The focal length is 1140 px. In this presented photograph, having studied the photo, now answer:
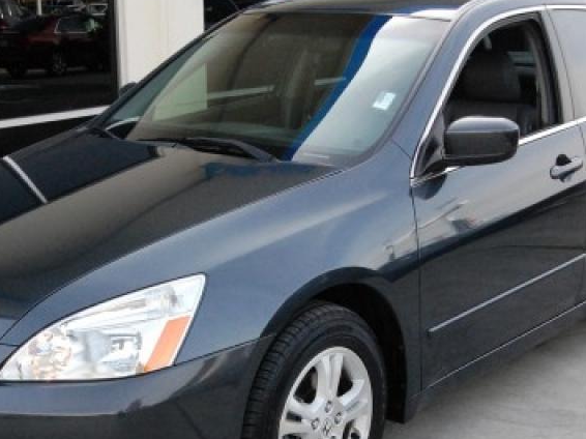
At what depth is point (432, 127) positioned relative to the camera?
3.90 m

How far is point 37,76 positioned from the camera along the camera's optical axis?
8551mm

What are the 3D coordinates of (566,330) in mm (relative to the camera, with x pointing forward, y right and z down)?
(5127, 1234, 502)

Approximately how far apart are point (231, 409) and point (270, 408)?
0.15m

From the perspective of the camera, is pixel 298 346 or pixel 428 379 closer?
pixel 298 346

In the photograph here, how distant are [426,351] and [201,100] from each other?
1373mm

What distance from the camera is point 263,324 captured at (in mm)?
3153

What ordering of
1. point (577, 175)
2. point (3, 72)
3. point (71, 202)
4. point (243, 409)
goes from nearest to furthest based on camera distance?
point (243, 409)
point (71, 202)
point (577, 175)
point (3, 72)

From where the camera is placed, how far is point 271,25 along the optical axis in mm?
4647

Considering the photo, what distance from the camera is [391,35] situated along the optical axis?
425 centimetres

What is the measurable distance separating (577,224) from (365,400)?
1.47 meters

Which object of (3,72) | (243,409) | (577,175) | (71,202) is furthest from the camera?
(3,72)

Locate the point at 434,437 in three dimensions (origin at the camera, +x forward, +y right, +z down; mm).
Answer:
(4241, 531, 818)

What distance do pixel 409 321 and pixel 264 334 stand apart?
2.36 ft

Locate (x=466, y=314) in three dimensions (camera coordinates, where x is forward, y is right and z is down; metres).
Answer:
(3.97, 0.61, 0.33)

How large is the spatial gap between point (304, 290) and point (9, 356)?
855 millimetres

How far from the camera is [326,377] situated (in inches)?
134

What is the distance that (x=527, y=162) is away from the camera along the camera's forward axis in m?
4.31

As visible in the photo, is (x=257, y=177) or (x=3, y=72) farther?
(x=3, y=72)

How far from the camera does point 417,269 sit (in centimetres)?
370

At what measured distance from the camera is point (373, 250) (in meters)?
3.55

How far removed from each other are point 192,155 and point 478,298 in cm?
113

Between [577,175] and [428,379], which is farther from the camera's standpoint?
[577,175]
